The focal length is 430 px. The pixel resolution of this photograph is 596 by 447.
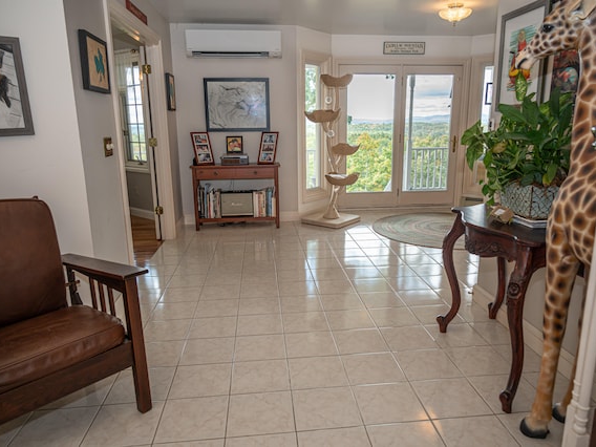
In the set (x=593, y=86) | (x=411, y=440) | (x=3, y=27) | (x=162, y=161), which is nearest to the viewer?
(x=593, y=86)

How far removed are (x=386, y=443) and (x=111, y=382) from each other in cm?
135

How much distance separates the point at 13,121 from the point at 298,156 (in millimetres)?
3452

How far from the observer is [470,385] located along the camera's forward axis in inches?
79.1

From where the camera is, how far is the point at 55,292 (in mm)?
1992

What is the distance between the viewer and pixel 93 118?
99.4 inches

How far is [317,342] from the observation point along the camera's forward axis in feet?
7.99

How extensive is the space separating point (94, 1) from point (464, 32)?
442 centimetres

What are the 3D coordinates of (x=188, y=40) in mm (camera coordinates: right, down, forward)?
(-1210, -2023, 4739)

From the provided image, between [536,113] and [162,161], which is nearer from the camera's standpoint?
[536,113]

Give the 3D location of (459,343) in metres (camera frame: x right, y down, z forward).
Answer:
(0.91, 0.68, 2.39)

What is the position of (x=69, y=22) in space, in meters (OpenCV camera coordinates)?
(-1.18, -1.04, 2.23)

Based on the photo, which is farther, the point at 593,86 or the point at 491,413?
the point at 491,413

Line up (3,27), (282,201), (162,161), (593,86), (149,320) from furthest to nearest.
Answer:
(282,201)
(162,161)
(149,320)
(3,27)
(593,86)

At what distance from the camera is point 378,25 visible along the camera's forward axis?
16.3 feet

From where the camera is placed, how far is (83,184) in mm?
2319

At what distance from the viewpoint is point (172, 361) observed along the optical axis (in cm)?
228

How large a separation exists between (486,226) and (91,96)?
2.27 meters

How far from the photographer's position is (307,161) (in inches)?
219

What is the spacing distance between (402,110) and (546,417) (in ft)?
15.5

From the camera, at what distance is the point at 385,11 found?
4340mm

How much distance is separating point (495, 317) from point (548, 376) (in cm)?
106

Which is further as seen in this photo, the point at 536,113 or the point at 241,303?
the point at 241,303
